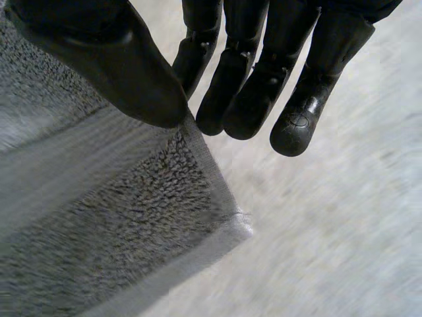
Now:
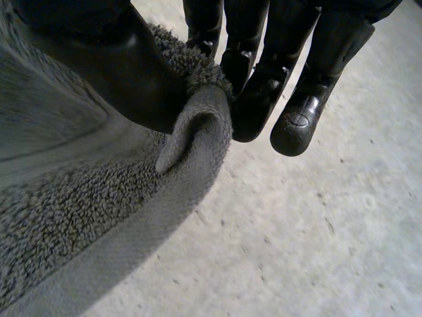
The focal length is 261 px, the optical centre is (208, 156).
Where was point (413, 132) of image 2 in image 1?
out of view
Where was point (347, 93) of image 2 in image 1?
[412, 37]
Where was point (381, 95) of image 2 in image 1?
out of view
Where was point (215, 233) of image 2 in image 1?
[280, 204]
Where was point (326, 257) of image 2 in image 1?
[397, 220]
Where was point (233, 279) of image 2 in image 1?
[302, 246]
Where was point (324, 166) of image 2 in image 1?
[388, 125]
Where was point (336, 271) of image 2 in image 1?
[409, 233]
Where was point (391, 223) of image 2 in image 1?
out of view
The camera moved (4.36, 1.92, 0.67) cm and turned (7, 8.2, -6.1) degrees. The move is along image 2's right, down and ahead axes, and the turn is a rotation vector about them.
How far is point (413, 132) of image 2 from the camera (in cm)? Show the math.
In image 1: out of view, so can't triangulate
Depth by eye ≈ 78.7 cm
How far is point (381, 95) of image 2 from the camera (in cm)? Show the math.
In image 1: out of view, so can't triangulate
Depth by eye ≈ 80.6 cm
